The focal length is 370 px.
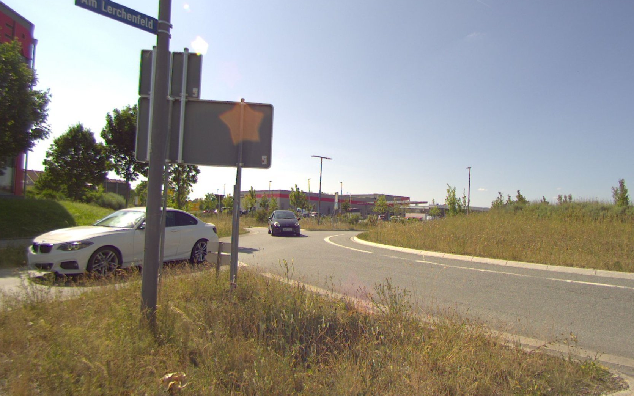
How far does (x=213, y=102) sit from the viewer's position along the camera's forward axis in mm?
5329

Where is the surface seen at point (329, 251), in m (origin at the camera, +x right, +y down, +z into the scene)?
(0.38, 1.68, 12.20)

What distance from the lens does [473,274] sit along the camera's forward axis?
27.2 ft

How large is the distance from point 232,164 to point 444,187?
2172 inches

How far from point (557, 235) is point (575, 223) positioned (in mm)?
1132

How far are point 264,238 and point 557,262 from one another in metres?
11.1

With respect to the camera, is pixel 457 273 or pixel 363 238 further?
pixel 363 238

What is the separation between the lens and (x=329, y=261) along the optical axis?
384 inches

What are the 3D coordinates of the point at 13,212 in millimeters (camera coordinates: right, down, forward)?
(-13410, 604, 16357)

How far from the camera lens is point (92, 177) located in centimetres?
4297

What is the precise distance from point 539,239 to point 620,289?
5.77m

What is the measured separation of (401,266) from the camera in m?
9.22

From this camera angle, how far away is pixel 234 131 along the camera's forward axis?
5.33 metres

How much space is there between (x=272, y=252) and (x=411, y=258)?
433 cm

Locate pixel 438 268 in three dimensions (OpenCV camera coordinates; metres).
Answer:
(2.94, 1.63, 9.06)

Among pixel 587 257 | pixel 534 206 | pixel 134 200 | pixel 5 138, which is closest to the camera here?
pixel 587 257

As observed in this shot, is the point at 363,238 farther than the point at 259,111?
Yes

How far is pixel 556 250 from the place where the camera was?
10.7 meters

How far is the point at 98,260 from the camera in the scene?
7.47 metres

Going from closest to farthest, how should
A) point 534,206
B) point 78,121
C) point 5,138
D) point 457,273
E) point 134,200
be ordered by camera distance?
point 457,273, point 5,138, point 534,206, point 78,121, point 134,200

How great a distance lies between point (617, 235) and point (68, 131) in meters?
47.7

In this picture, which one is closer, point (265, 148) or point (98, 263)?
point (265, 148)

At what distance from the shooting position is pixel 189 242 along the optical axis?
948 centimetres
